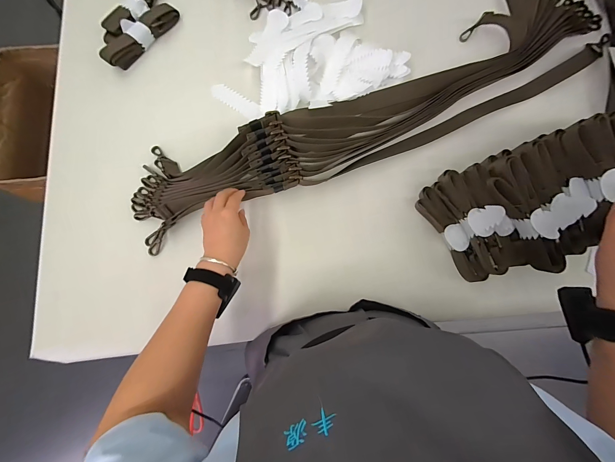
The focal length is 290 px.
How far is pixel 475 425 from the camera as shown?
206mm

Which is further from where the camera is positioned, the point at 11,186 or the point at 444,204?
the point at 11,186

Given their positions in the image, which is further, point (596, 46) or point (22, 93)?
point (22, 93)

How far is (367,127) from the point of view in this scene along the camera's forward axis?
612 millimetres

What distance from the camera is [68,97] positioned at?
0.621 m

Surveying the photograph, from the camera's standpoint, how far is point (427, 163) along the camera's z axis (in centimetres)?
59.9

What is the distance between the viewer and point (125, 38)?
2.057 feet

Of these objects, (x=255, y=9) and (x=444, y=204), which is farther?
(x=255, y=9)

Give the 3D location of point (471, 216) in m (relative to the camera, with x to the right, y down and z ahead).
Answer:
(0.284, -0.024, 0.495)

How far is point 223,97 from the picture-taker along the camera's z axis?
0.632 metres

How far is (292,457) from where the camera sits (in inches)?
7.33

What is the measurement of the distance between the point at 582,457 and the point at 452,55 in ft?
2.401

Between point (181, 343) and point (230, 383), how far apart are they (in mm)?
823

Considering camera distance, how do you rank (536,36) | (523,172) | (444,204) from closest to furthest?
(523,172) → (444,204) → (536,36)

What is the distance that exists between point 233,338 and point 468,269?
450mm

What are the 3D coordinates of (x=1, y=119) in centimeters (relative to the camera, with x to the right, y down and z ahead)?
(-85.0, -31.1, 79.4)

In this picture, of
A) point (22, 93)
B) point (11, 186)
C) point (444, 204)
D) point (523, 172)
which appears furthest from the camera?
point (22, 93)

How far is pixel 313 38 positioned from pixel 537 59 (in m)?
0.497

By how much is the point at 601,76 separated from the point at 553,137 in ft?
1.100

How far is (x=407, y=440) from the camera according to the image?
18.9 cm

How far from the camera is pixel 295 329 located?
450mm

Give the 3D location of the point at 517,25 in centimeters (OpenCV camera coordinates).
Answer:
(47.2, -46.2, 64.3)

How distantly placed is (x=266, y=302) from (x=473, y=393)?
37.7 centimetres
